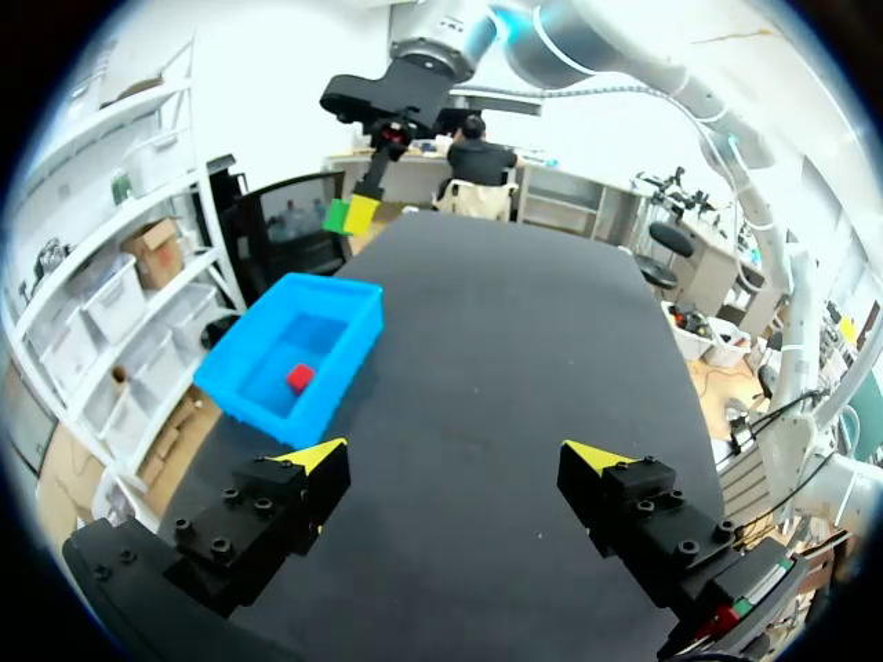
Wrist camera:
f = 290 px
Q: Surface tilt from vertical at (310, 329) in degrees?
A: 89 degrees.
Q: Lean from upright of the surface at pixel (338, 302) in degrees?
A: 1 degree.
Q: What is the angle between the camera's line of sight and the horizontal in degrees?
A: 41 degrees.
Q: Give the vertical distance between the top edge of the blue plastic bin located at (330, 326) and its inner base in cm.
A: 6.9cm.
